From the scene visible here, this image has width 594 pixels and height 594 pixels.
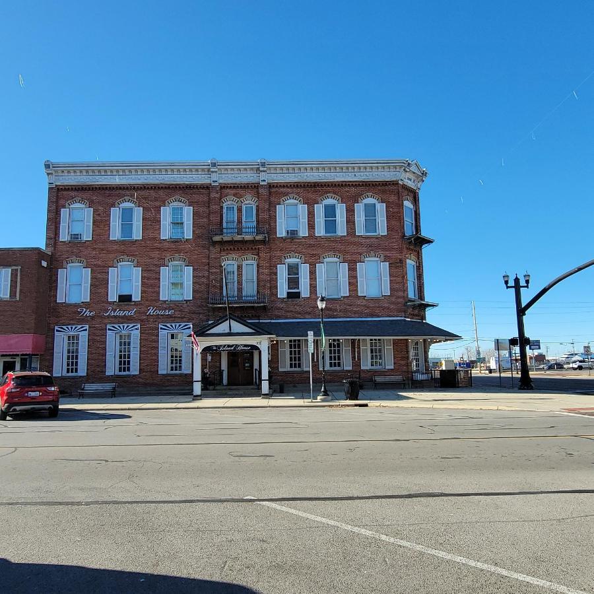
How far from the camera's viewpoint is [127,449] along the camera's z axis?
1028cm

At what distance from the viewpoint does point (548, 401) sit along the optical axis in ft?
66.9

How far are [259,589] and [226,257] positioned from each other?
26.1 metres

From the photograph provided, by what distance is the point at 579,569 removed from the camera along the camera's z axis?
14.0 ft

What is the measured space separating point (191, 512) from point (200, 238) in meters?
24.7

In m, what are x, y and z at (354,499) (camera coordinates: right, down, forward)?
(0.73, 2.58, 6.38)

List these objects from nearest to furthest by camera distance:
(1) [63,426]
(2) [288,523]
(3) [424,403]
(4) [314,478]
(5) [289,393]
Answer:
(2) [288,523]
(4) [314,478]
(1) [63,426]
(3) [424,403]
(5) [289,393]

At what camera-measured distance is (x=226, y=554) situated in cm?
463

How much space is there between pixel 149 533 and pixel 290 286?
24.4 m

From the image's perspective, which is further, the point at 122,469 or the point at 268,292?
the point at 268,292

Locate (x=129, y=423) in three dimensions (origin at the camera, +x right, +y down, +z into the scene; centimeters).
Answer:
(-513, 386, 1530)

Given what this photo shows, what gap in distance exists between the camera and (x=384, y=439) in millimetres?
11312

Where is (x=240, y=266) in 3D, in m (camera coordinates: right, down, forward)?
(-3.32, -1.77, 29.48)

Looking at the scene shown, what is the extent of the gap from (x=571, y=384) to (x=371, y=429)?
2419cm

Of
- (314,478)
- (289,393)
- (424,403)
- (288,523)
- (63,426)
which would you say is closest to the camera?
(288,523)

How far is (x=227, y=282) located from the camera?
1155 inches

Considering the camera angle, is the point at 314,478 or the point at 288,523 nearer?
the point at 288,523

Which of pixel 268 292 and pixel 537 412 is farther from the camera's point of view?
pixel 268 292

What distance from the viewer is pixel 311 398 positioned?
22.1 m

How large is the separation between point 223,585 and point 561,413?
16.0 meters

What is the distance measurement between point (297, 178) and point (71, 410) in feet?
58.1

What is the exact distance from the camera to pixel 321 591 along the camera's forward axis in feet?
12.8

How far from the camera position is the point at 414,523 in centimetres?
548
